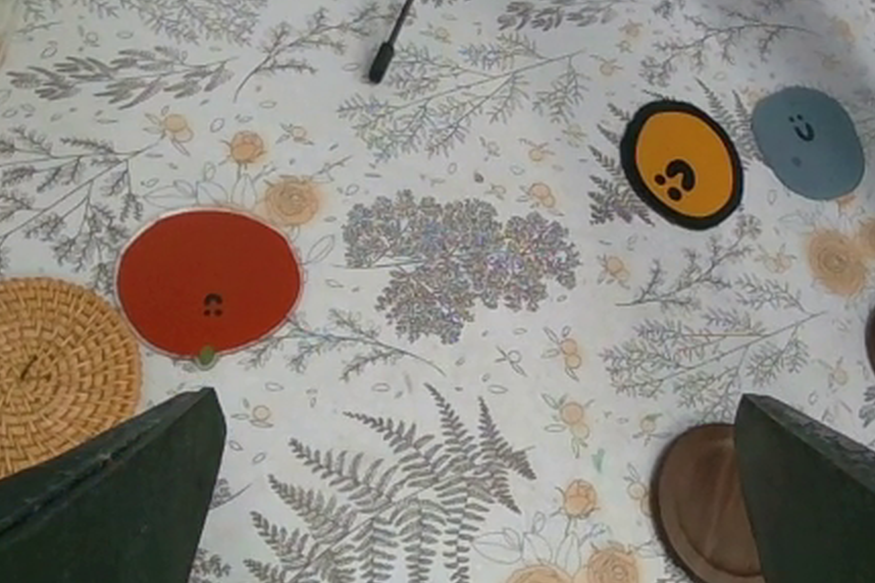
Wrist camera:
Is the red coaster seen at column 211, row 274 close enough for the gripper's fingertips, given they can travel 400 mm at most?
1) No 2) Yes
2) Yes
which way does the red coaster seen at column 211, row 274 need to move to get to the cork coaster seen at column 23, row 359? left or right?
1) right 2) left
2) left
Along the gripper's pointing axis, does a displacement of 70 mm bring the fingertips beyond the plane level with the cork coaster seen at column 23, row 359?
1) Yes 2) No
2) No
